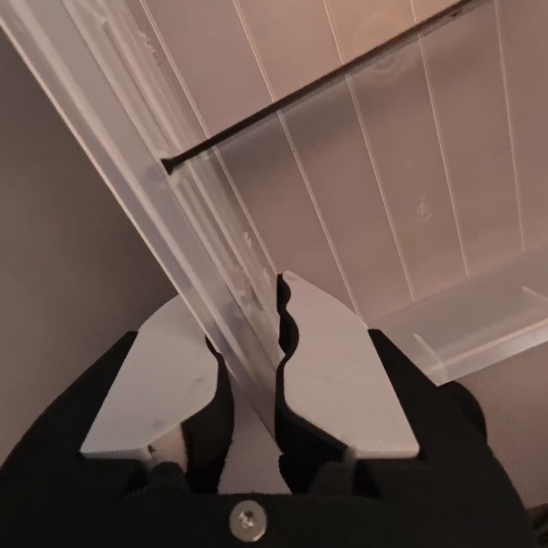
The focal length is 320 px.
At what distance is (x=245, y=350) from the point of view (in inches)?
4.08

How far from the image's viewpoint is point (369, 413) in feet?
0.228

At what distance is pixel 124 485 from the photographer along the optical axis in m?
0.054

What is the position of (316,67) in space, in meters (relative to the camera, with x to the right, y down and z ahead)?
(0.019, -0.093, 0.155)

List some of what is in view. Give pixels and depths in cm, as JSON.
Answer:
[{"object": "translucent plastic bin", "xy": [414, 145], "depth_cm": 17.3}]

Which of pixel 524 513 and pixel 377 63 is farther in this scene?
pixel 377 63

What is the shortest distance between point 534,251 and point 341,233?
12.1 centimetres

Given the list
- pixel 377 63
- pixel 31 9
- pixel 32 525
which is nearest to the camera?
pixel 32 525

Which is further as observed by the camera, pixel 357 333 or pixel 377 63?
pixel 377 63

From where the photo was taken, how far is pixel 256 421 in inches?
8.86

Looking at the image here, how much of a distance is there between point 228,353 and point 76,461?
0.047 m

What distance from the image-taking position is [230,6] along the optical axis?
14.3 cm

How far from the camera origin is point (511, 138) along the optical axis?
0.178 metres

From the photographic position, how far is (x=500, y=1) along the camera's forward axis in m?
0.156

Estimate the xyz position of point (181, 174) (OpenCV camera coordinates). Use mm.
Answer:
(-35, -37, 122)

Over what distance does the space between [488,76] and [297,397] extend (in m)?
0.181

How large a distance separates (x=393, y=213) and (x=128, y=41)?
0.483ft

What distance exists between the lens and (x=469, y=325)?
18.9 cm
